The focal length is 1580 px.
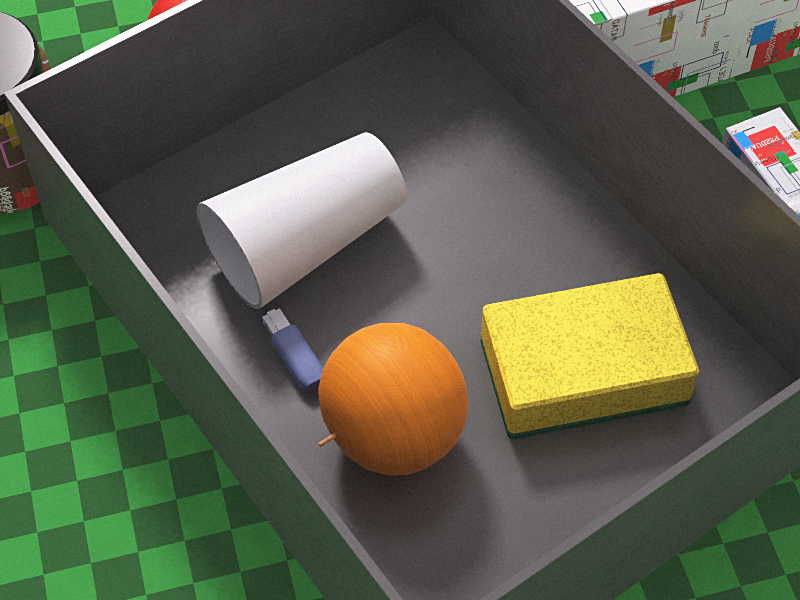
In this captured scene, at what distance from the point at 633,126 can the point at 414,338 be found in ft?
0.641

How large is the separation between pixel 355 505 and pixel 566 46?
30.0cm

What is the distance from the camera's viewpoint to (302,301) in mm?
943

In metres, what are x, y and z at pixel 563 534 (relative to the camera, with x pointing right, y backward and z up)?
(0.089, -0.858, -0.128)

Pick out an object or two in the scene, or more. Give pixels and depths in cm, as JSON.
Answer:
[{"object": "plug", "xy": [293, 351], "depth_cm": 90.9}]

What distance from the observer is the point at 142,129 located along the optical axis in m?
0.968

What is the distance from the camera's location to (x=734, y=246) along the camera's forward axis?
2.926 ft

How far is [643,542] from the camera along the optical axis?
79.6 cm

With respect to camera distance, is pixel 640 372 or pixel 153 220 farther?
pixel 153 220

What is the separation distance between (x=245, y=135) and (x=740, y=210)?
32.7 cm

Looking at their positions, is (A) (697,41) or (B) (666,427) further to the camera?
(A) (697,41)

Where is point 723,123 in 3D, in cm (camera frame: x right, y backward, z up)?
(21.0, -102.0, 11.4)

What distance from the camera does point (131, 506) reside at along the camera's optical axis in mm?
872

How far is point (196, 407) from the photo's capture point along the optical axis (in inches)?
34.36

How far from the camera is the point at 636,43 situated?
0.969 metres

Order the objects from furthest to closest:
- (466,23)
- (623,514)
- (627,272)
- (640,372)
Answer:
1. (466,23)
2. (627,272)
3. (640,372)
4. (623,514)

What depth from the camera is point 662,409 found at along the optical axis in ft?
2.945

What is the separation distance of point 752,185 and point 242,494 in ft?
1.069
